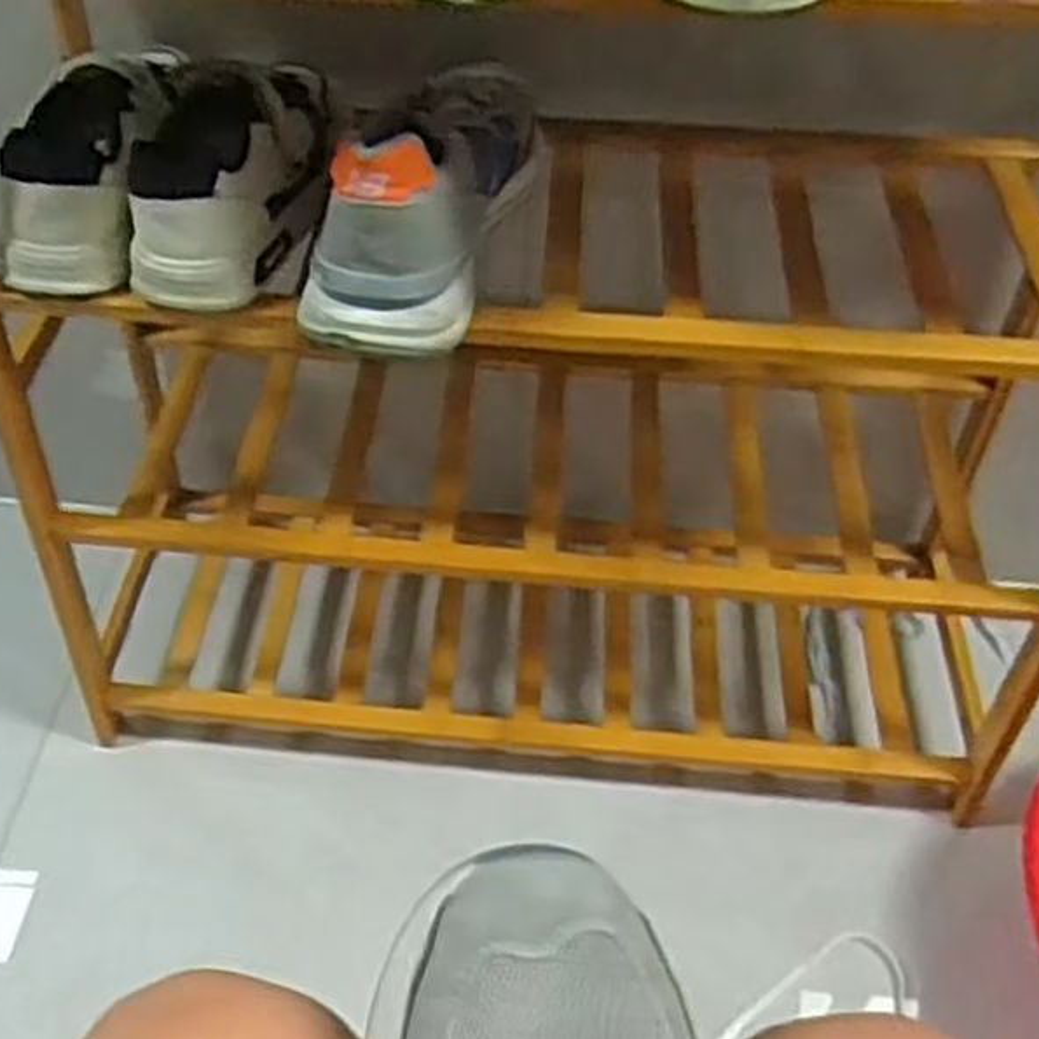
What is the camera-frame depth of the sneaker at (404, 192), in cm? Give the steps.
Edge pixels: (460, 65), (391, 356)
True size across the line of sight ≈ 16.8 cm
Apparent size = √((460 - 391)² + (356 - 65)²) = 299 px
Focal length ≈ 1250 px
Distance = focal length × true size / apparent size = 1250 × 16.8 / 299 = 70.2 cm
